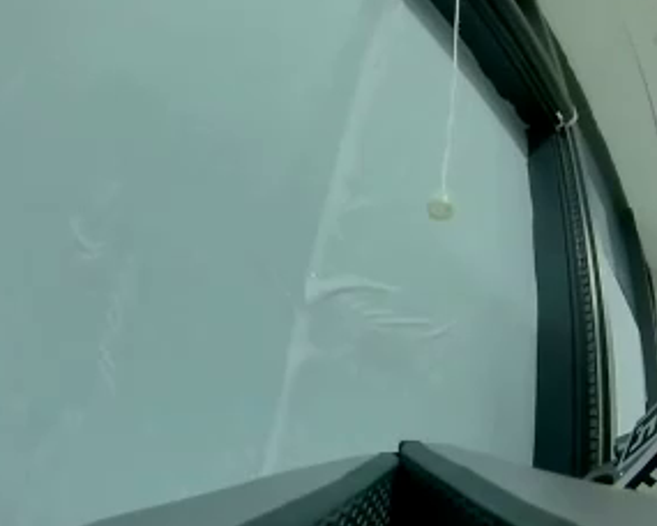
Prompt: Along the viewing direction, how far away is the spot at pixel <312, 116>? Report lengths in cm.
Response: 26.1 centimetres

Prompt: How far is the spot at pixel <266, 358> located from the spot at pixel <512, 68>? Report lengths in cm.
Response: 64.5 centimetres

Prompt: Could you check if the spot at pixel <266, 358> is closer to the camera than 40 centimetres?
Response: Yes

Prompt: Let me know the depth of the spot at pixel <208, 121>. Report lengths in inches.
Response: 8.1 inches

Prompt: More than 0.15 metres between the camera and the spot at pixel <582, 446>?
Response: Yes

